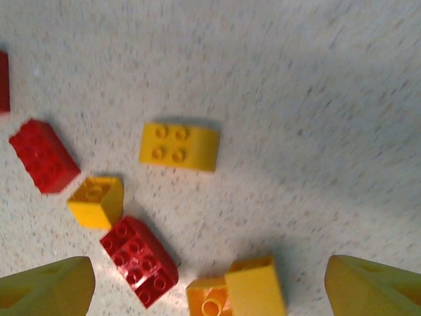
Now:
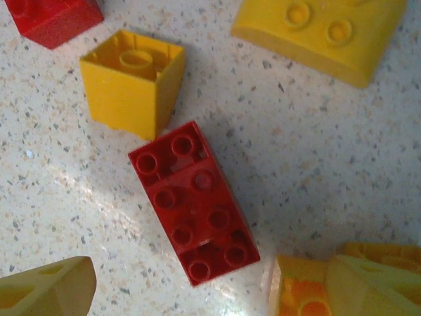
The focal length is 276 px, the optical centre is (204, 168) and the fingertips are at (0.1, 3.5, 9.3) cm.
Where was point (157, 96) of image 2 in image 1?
[104, 209]
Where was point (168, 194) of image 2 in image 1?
[120, 257]
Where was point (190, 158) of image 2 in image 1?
[128, 235]
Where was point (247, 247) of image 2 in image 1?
[166, 277]
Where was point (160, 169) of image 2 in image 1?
[114, 245]
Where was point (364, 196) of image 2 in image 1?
[233, 232]
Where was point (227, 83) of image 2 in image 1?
[146, 188]
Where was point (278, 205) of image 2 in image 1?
[189, 249]
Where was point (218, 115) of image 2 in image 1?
[145, 207]
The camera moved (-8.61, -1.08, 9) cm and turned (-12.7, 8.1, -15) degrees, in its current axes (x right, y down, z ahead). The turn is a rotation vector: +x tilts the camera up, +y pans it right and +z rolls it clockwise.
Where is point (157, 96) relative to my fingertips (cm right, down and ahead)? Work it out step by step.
Same point in image 1: (104, 209)
Lens distortion: small
Without the rotation = (104, 209) rotated by (12.7, -8.1, 15) degrees = (57, 114)
Shift in x = 57 - 157 = -100 px
Pixels from centre = 57 - 204 = -147 px
Depth = (focal length * move right - pixels from centre * move ahead) / shift = (276 * (-8.61) - (-147) * 9) / (-100) = (-2376.36 - (-1323)) / (-100) = -1053.36 / (-100) = 10.5 cm
Right of the camera = (x - centre x) * depth / focal length = (157 - 204) * 10.5 / 276 = -1.8 cm
Down from the camera = (y - centre y) * depth / focal length = (96 - 168) * 10.5 / 276 = -2.7 cm
From the fingertips = (right, down, depth) - fingertips = (-1.8, -2.7, 10.5) - (0.1, 3.5, 9.3) = (-1.9, -6.2, 1.2) cm
If I closed now, would that point be between the fingertips? no
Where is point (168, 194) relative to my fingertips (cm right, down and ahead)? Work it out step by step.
Same point in image 1: (120, 257)
Lens distortion: small
Without the rotation = (120, 257) rotated by (12.7, -8.1, 15) degrees = (66, 167)
Shift in x = 66 - 168 = -102 px
Pixels from centre = 66 - 204 = -138 px
Depth = (focal length * move right - pixels from centre * move ahead) / shift = (276 * (-8.61) - (-138) * 9) / (-102) = (-2376.36 - (-1242)) / (-102) = -1134.36 / (-102) = 11.1 cm
Right of the camera = (x - centre x) * depth / focal length = (168 - 204) * 11.1 / 276 = -1.4 cm
Down from the camera = (y - centre y) * depth / focal length = (194 - 168) * 11.1 / 276 = 1.0 cm
From the fingertips = (right, down, depth) - fingertips = (-1.4, 1.0, 11.1) - (0.1, 3.5, 9.3) = (-1.5, -2.5, 1.8) cm
If I closed now, would that point be between the fingertips? no
